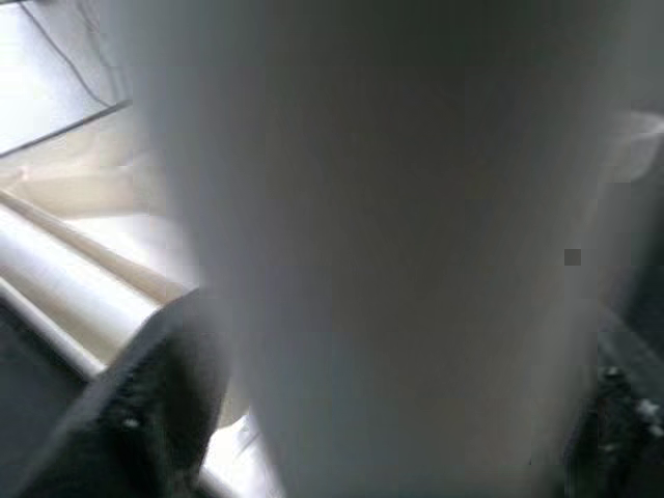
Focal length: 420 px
> what depth is the spot at x=424, y=66 at
Use mm. Reply in plain English.
Approximately 73 millimetres.
> I'm trying to figure out how much farther back the spot at x=387, y=68 is than the spot at x=110, y=418. Any idea? Use mm. Reply in plain English.
Roughly 22 millimetres farther from the camera.
> Tell me the distance from the camera to the spot at x=431, y=93. Use mm. Reply in plain English.
82 millimetres from the camera.
